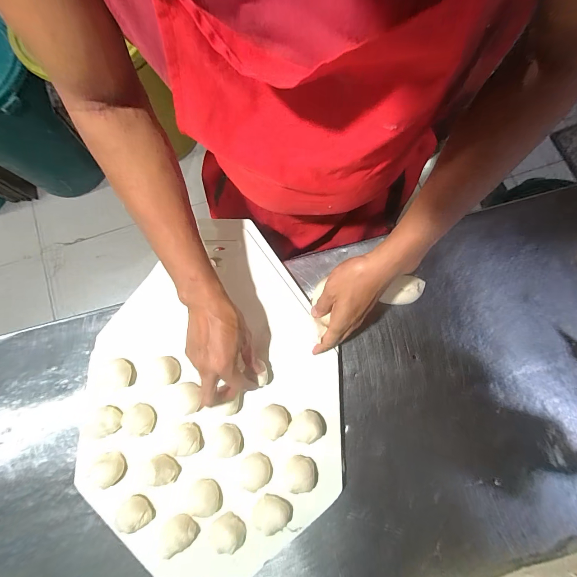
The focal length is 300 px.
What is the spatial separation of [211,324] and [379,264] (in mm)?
223

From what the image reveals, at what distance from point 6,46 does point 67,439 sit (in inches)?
47.75

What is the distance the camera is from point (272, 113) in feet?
0.914

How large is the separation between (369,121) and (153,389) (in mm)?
468

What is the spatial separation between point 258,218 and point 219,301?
0.829 feet

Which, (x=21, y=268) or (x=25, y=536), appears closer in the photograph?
(x=25, y=536)

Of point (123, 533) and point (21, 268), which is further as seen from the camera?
point (21, 268)

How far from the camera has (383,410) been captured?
487mm

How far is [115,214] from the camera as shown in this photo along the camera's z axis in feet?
4.735

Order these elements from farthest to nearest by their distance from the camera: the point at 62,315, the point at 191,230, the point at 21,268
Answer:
1. the point at 21,268
2. the point at 62,315
3. the point at 191,230

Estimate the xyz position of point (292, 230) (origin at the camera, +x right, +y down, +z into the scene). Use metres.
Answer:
(0.008, -0.124, 0.643)

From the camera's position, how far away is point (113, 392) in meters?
0.474

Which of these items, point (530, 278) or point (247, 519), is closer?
point (247, 519)

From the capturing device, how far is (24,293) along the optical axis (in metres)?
1.473

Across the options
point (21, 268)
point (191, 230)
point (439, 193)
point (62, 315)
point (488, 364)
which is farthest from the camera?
point (21, 268)

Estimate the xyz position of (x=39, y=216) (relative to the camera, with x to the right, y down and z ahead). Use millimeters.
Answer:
(-1161, -338, 1391)

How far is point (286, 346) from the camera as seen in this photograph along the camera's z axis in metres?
0.488

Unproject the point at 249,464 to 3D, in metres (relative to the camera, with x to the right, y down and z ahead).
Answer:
(-0.058, 0.260, 0.440)

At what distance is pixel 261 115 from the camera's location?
0.279m

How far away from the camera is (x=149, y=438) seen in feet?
1.494

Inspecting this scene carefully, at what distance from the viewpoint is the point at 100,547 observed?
0.454 m

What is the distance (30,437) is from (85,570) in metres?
0.217

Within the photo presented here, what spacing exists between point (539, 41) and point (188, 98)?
30.9cm
